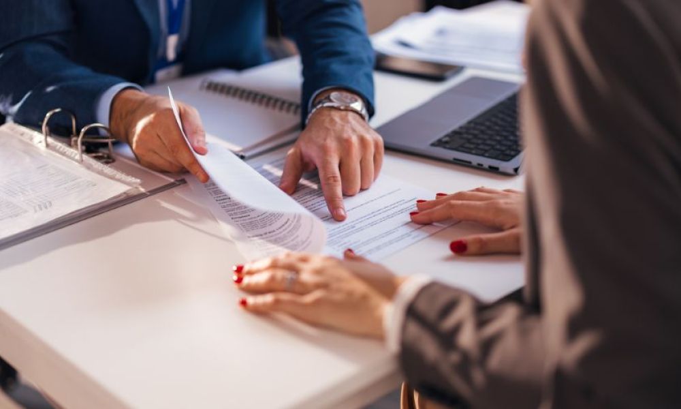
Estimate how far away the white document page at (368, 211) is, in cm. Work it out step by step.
Endpoints: (255, 165), (431, 197)
True span ≈ 26.2 cm
Span in pixels = √((431 − 255)² + (197 − 165)²) = 179 px
Focal length ≈ 730 px
Distance from the camera = focal length × true span ÷ span in pixels = 730 × 26.2 ÷ 179 = 106.8 cm
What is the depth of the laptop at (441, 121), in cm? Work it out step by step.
Endpoints: (377, 128), (522, 159)
True span ≈ 27.2 cm
Span in pixels = √((522 − 377)² + (159 − 128)²) = 148 px
Distance from the camera = focal length × true span ÷ span in pixels = 730 × 27.2 ÷ 148 = 134.2 cm
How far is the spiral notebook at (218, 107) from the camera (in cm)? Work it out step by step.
Endpoints: (153, 86), (284, 145)
True span ≈ 29.2 cm
Span in pixels = √((284 − 153)² + (145 − 86)²) = 144 px
Distance from the camera = focal length × true span ÷ span in pixels = 730 × 29.2 ÷ 144 = 148.0 cm
